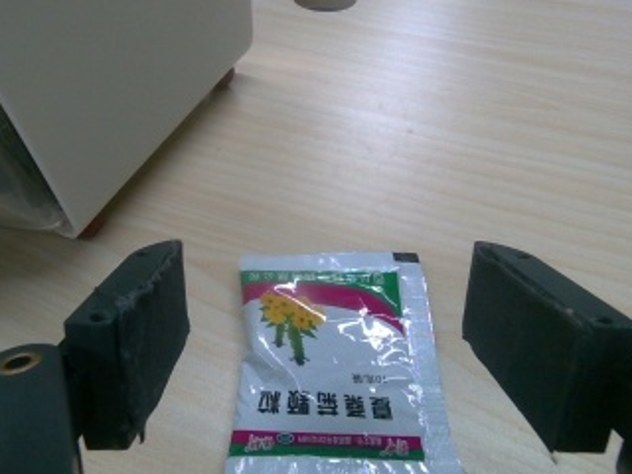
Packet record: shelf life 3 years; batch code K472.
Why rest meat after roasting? Resting lets the juices settle, so less is lost when the meat is cut.
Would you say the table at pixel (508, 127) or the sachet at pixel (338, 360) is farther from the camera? The table
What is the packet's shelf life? The packet's shelf life is 3 years.
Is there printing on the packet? Yes, there is.
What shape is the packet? Roughly rectangular.
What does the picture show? A small printed packet lies on a light wooden surface between two black gripper fingers, with part of a pale box-like object at the upper left.
